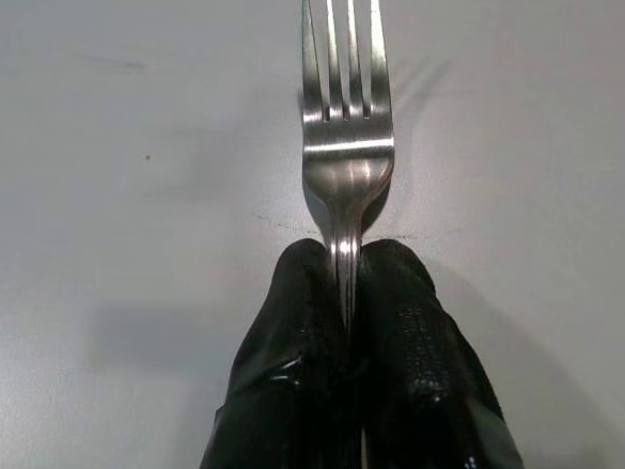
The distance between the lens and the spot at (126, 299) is 104 mm.
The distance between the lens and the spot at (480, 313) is 98 mm.
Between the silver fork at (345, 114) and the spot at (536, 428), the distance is 86 mm.
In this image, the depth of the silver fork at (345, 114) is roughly 117 mm.
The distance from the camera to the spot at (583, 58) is 130 mm.
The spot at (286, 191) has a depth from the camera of 113 mm.
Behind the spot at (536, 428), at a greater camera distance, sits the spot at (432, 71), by 38 mm.
